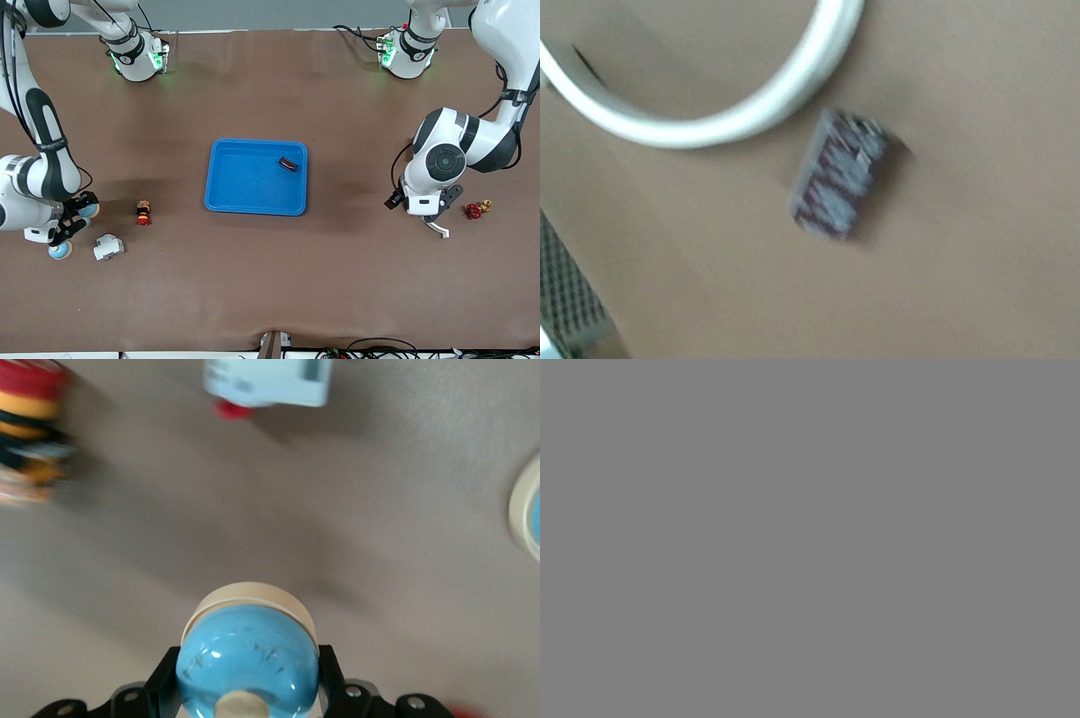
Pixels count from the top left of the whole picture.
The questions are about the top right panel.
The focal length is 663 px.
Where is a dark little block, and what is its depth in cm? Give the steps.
Location: (845, 172)
Opposite edges: (813, 232), (863, 120)
Apparent size = √((863 - 813)² + (232 - 120)²) = 123 px
Real size ≈ 4.9 cm
Depth = focal length × real size / apparent size = 663 × 4.9 / 123 = 26.4 cm
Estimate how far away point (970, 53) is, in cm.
26.7
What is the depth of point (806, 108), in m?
0.287
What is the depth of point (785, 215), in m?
0.297
